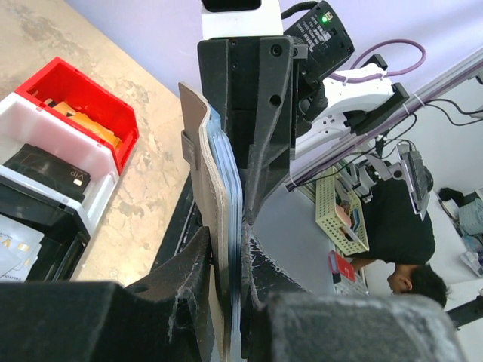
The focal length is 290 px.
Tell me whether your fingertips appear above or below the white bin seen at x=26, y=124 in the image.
The fingertips appear below the white bin seen at x=26, y=124 in the image.
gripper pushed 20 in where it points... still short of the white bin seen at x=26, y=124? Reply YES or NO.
NO.
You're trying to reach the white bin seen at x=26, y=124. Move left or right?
That's left.
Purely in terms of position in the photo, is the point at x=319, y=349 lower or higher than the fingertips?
The point at x=319, y=349 is lower in the photo.
